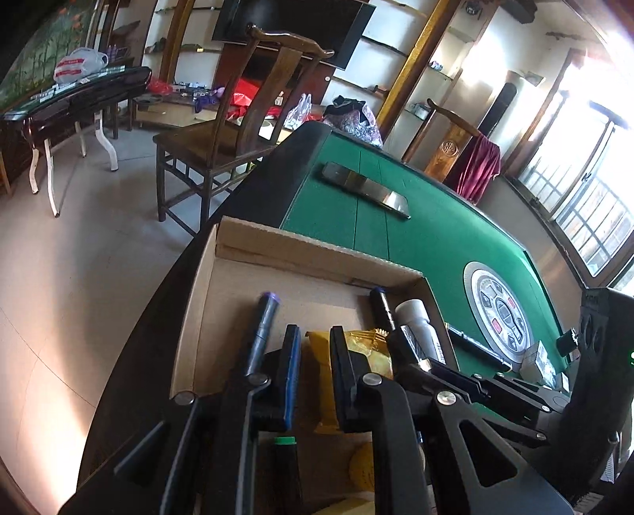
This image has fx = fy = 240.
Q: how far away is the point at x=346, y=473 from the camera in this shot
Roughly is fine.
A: about 4in
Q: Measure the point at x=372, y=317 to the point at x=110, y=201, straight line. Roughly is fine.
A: about 61in
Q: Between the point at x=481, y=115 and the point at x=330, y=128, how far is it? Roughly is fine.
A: about 68in
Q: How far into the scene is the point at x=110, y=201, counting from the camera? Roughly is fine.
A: about 40in
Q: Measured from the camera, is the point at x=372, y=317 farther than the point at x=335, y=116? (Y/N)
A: N
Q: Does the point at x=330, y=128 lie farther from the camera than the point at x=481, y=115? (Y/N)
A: N
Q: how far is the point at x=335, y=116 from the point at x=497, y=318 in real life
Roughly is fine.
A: about 70in
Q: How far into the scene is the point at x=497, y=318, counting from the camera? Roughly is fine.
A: about 12in
